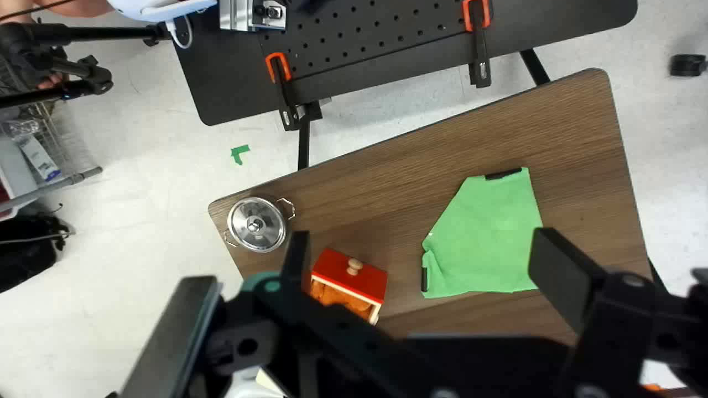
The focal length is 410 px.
**Question:** Give an estimate of the distance between the spot at x=147, y=326 and the spot at x=93, y=376. In meters, please. Format: JSON
**Answer:** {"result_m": 0.582}

**Question:** What depth would a depth sensor at the camera report for the black perforated bench at x=354, y=32? In meters, please. Format: JSON
**Answer:** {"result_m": 0.578}

**Question:** how far is it the black perforated bench at x=354, y=32 to the spot at x=446, y=49
In meters, please. Format: JSON
**Answer:** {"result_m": 0.132}

